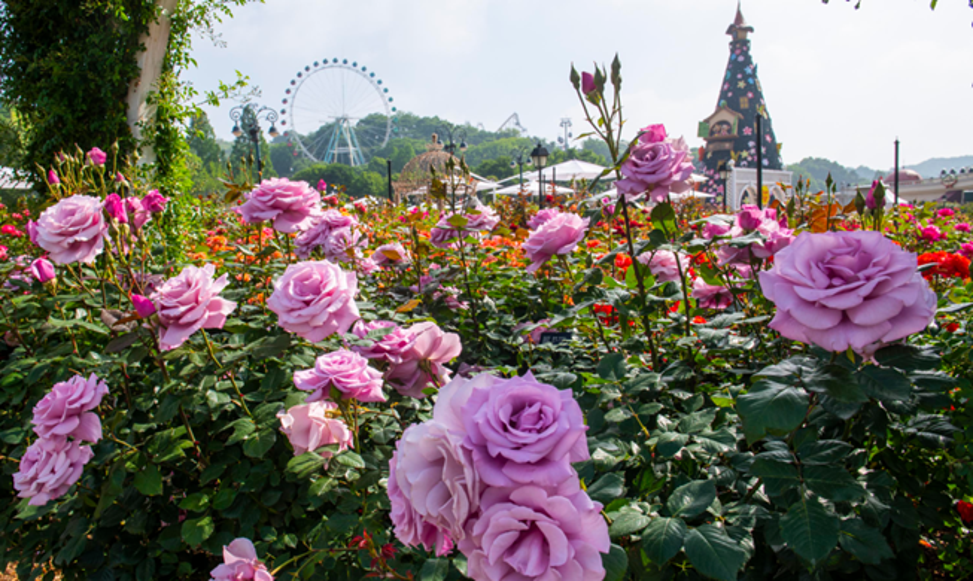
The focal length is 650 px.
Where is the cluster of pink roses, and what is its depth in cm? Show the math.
Pixel: (60, 440)
Opposite edges: (32, 504), (91, 374)
Apparent span = sqrt((91 - 32)^2 + (504 - 374)^2) = 143 px
Real span ≈ 15.0 cm
Distance from the camera = focal length * real span / apparent span = 650 * 15.0 / 143 = 68.2 cm
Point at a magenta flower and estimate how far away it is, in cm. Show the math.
Pixel: (847, 291)
Opposite edges: (760, 283), (935, 300)
Apparent span = sqrt((935 - 760)^2 + (300 - 283)^2) = 176 px
Real span ≈ 11.2 cm
Distance from the camera = focal length * real span / apparent span = 650 * 11.2 / 176 = 41.4 cm
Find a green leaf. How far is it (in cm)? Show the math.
Pixel: (809, 529)
Opposite edges: (797, 501), (823, 557)
Apparent span = sqrt((823 - 797)^2 + (557 - 501)^2) = 62 px
Real span ≈ 4.0 cm
Distance from the camera = focal length * real span / apparent span = 650 * 4.0 / 62 = 41.9 cm
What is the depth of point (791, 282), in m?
0.434
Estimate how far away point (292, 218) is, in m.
0.889
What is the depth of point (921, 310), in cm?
40.3
